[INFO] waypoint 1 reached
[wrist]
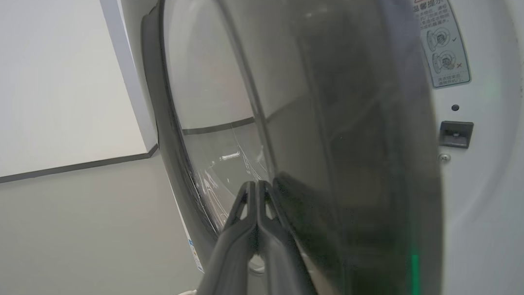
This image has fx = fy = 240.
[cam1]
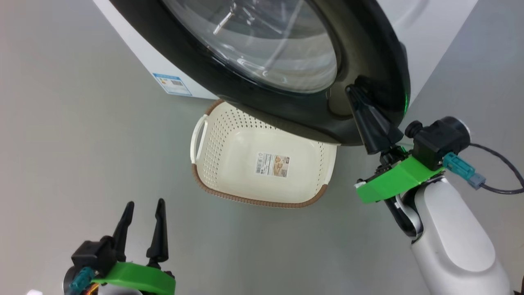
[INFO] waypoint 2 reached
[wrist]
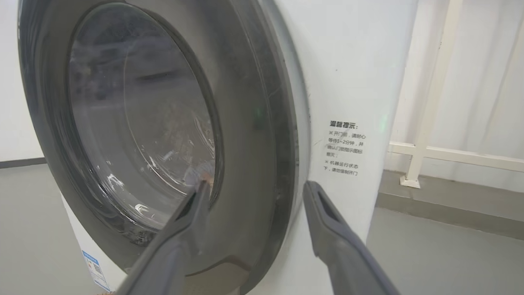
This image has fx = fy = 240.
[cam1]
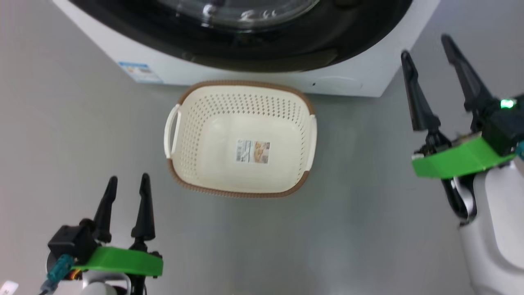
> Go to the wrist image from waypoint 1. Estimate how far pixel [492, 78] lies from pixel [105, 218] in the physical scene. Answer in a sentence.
Pixel [105, 218] and pixel [492, 78] sit about 44.5 inches from each other.
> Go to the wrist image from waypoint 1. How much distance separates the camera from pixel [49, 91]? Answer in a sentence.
Pixel [49, 91] sits 47.0 inches from the camera.
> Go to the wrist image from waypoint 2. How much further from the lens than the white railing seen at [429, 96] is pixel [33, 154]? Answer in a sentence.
How much farther pixel [33, 154] is than the white railing seen at [429, 96] from the camera: 17.8 inches.
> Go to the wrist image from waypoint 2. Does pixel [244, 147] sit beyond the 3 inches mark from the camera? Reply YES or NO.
YES
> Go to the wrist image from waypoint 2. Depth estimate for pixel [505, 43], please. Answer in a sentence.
From where the picture was taken, pixel [505, 43] is about 29.9 inches away.
